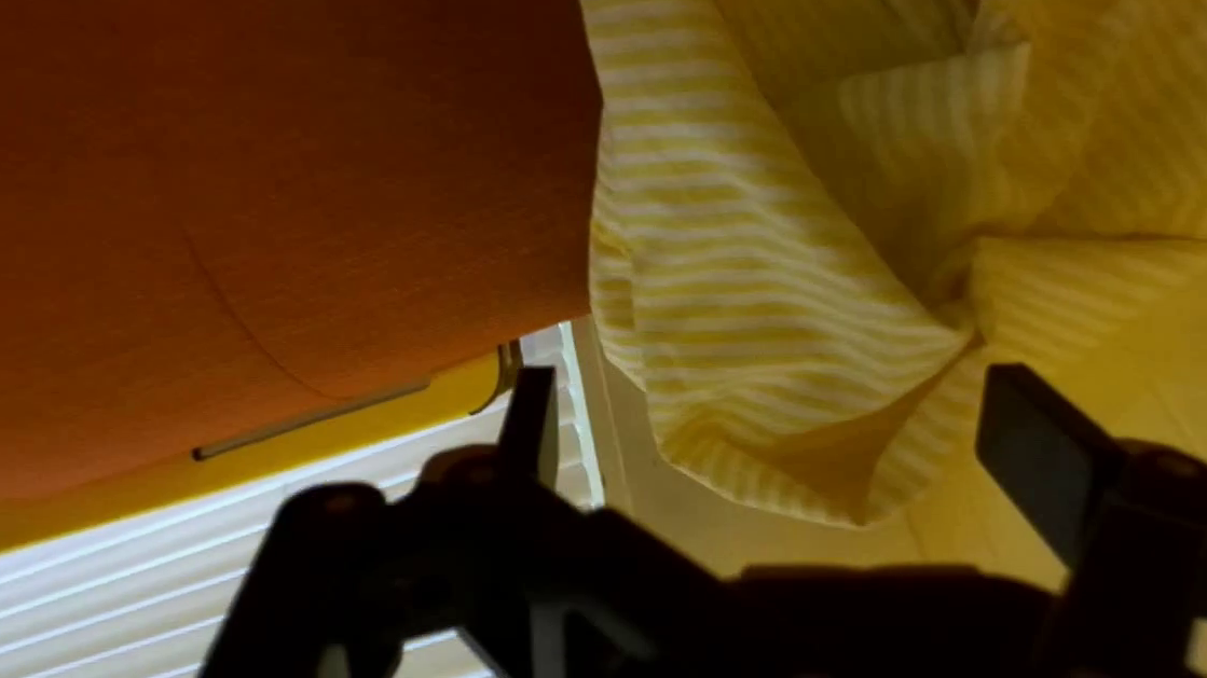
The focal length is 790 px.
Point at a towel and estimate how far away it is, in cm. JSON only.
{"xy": [760, 270], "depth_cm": 23.0}
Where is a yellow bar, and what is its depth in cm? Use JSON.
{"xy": [362, 423], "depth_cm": 39.9}
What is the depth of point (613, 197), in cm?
25.0
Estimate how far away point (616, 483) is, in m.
0.37
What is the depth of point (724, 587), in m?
0.09
